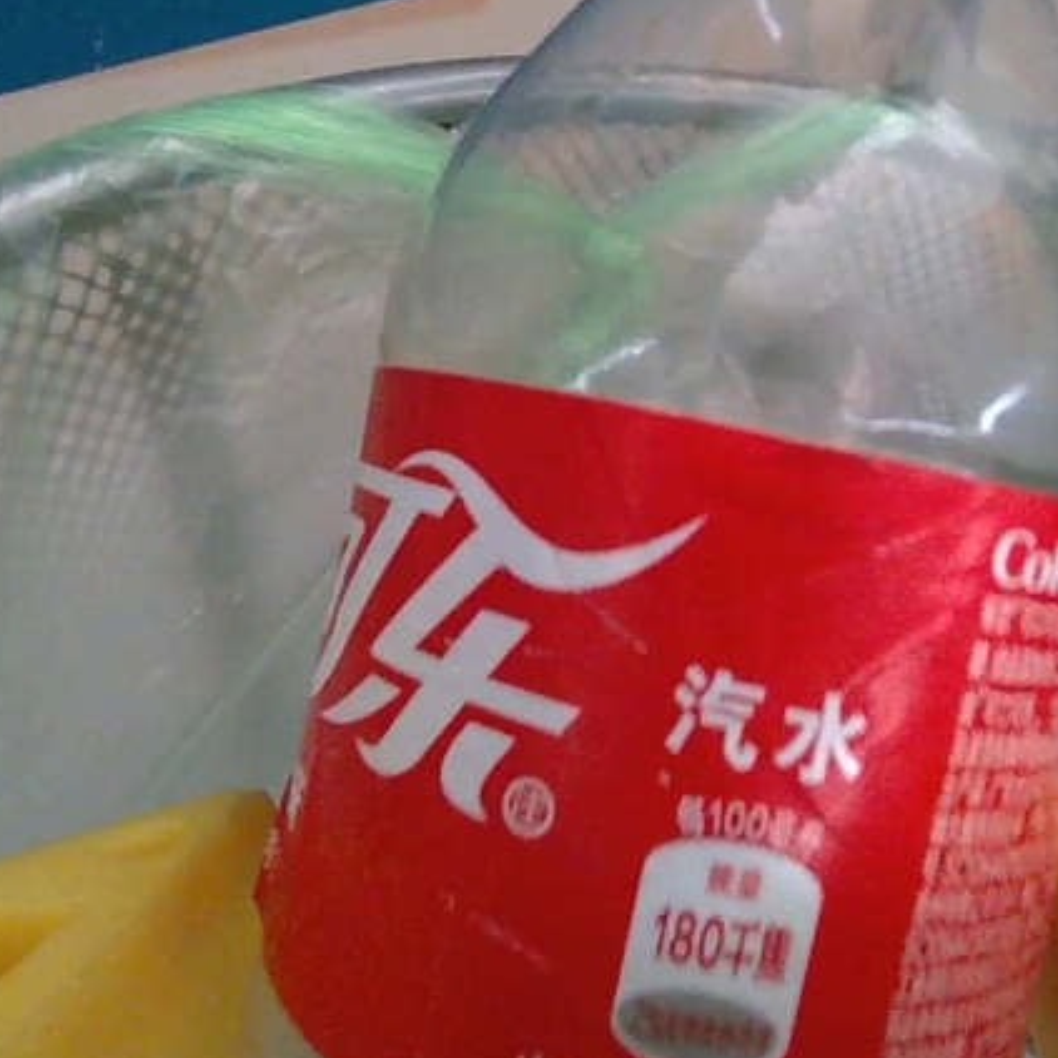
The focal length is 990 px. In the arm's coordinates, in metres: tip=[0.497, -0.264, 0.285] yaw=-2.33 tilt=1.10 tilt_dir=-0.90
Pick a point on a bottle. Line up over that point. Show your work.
Bottle: pixel (700, 700)
Where the gripper would land: (642, 839)
Error right in the picture ≈ -0.006 m (as if seen from straight overhead; perspective puts the point's pixel right of the landing spot)
Error up in the picture ≈ -0.003 m
Picture right, in the arm's axes = (cos(yaw), sin(yaw)) = (cos(-2.33), sin(-2.33)) = (-0.688, -0.725)
Picture up, in the arm's axes = (-sin(yaw), cos(yaw)) = (0.725, -0.688)
Move = error right × picture right + error up × picture up = -0.006 × (-0.688, -0.725) + (-0.003) × (0.725, -0.688) = (0.002, 0.006) m
Goal = tip + move = (0.497, -0.264) + (0.002, 0.006) = (0.499, -0.258) m
Distance to move = √(0.002² + 0.006²) = 0.006 m
Already lined up (within 0.02 m)? 0.006 < 0.02, so yes
